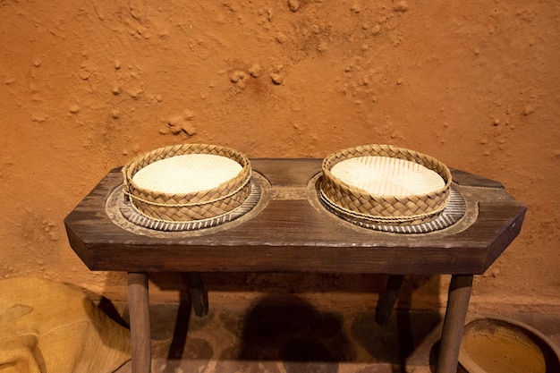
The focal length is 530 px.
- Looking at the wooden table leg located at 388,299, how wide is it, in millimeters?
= 46
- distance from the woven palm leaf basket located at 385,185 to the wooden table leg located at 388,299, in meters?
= 0.521
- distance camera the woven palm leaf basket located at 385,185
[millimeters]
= 973
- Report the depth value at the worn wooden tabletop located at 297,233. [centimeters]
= 90.9
